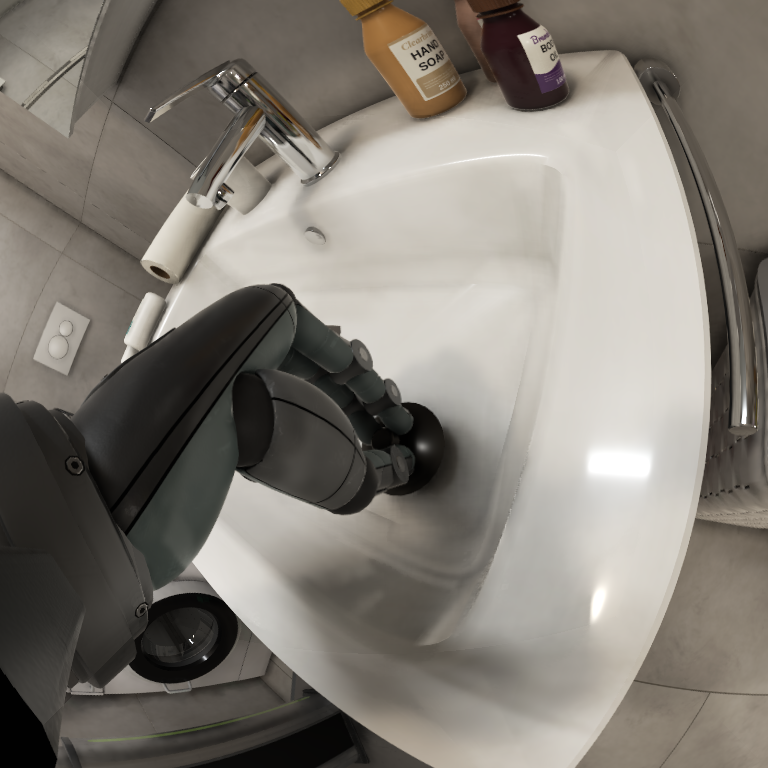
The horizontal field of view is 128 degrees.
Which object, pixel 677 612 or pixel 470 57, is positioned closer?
pixel 470 57

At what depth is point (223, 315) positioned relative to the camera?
0.310 feet

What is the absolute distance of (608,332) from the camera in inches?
4.21

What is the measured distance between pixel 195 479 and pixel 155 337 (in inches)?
18.26

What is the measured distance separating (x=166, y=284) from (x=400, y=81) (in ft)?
4.820

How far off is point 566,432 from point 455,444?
0.123 meters

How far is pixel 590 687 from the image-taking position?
0.064 m

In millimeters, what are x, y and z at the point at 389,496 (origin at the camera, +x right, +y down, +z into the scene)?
(4, 80, 235)

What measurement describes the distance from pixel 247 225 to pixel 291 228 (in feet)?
0.262

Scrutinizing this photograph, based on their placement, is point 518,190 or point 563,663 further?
point 518,190

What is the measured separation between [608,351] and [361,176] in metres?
0.239

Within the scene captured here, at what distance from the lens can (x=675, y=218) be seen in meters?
0.101

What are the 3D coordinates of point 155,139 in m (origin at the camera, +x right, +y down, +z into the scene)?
(-0.452, -0.483, 0.450)

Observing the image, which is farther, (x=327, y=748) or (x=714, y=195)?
(x=327, y=748)

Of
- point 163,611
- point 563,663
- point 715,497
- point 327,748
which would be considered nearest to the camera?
point 563,663

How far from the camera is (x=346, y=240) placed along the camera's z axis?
0.307 m

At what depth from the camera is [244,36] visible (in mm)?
244

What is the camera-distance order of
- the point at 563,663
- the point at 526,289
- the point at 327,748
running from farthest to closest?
the point at 327,748 > the point at 526,289 > the point at 563,663

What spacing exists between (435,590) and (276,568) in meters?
0.084

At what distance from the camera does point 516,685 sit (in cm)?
7.7

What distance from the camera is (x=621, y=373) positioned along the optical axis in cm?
10.0

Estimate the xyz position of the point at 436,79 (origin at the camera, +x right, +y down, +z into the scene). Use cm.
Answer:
(4.3, -24.9, 20.1)

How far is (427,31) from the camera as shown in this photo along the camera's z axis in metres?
0.168
